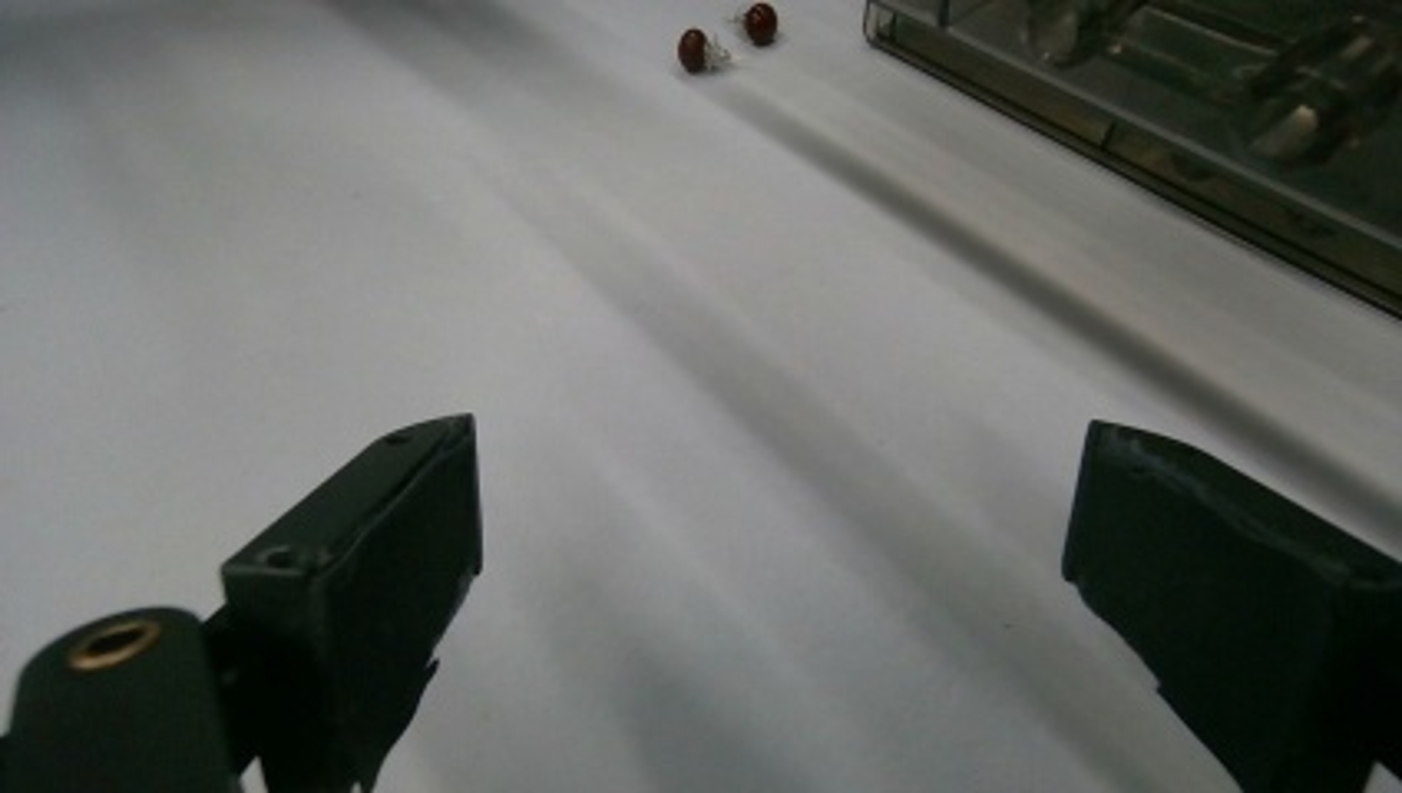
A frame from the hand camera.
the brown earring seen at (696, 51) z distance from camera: 21 cm.
